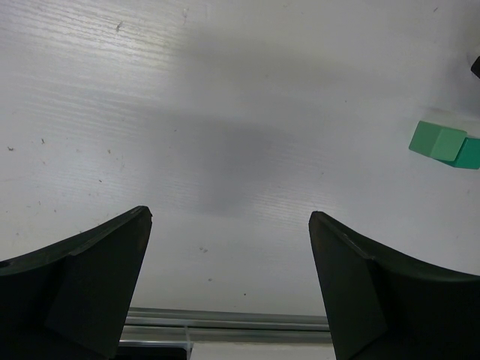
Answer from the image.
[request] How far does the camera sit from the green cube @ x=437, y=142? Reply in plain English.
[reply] Looks like 26.7 centimetres.
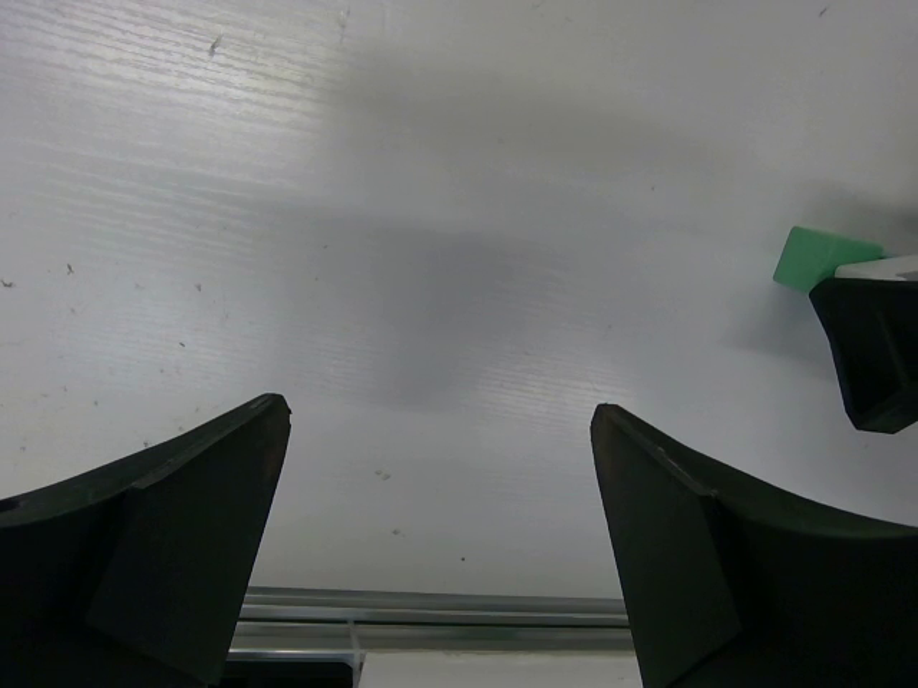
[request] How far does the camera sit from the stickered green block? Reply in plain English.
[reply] Looks like 27.4 centimetres.
